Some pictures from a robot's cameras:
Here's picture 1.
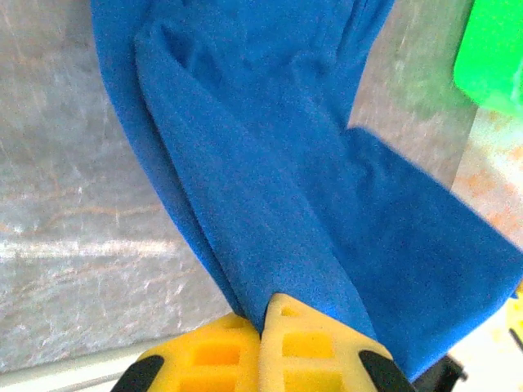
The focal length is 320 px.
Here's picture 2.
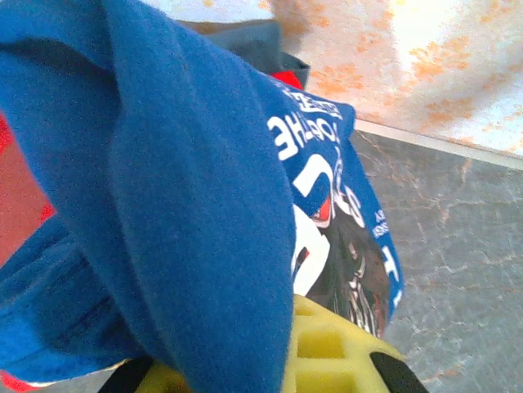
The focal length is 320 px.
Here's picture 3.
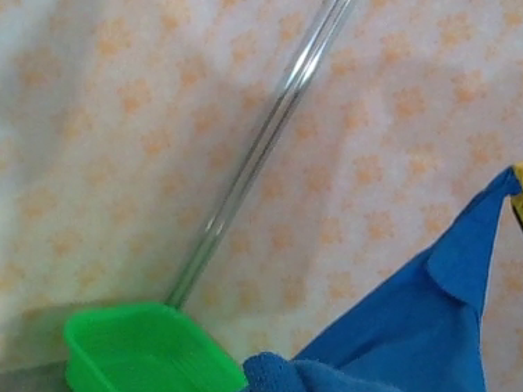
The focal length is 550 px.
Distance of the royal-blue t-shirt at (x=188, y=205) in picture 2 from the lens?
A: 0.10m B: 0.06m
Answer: B
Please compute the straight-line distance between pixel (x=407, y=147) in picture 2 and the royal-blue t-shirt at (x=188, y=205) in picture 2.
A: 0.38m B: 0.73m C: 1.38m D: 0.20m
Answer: A
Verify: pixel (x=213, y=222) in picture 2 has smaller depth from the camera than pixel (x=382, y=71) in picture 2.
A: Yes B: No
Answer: A
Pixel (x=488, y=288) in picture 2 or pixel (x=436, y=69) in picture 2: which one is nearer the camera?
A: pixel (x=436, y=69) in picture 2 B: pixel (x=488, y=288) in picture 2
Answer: A
